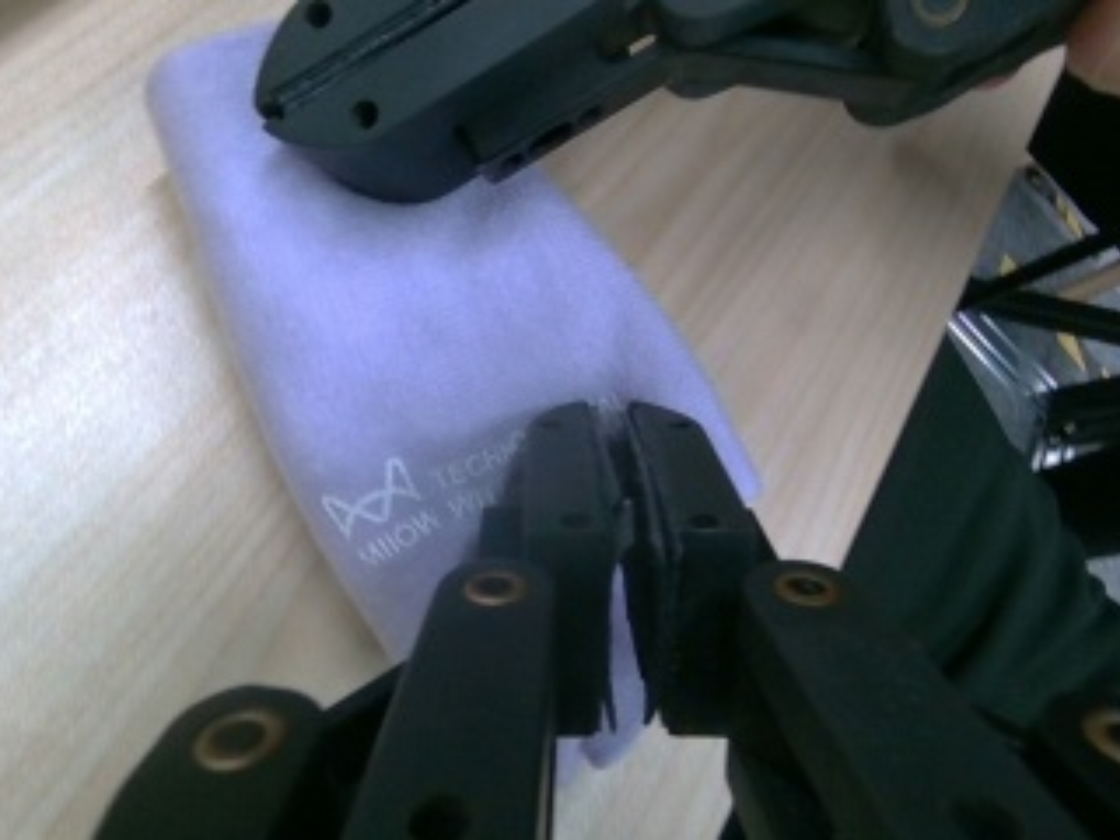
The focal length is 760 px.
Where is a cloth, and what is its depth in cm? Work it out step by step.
Position in the image: (428, 320)
Edge pixels: (244, 375), (581, 220)
Span in pixels = √((581 − 244)² + (375 − 220)²) = 371 px
True span ≈ 4.4 cm
Depth = focal length × true span / span in pixels = 760 × 4.4 / 371 = 9.0 cm
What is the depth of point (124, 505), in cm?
10.0
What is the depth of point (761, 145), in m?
0.16
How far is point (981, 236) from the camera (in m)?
0.19
